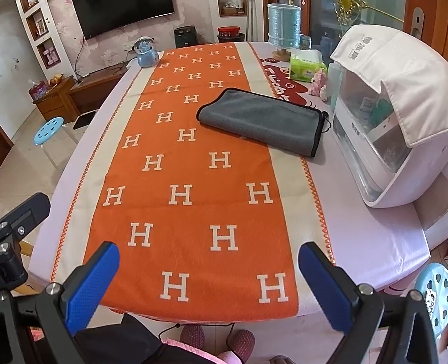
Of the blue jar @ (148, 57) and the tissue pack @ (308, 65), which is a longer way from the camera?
the blue jar
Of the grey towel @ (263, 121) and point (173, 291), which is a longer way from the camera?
the grey towel @ (263, 121)
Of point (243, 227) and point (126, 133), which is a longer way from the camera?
point (126, 133)
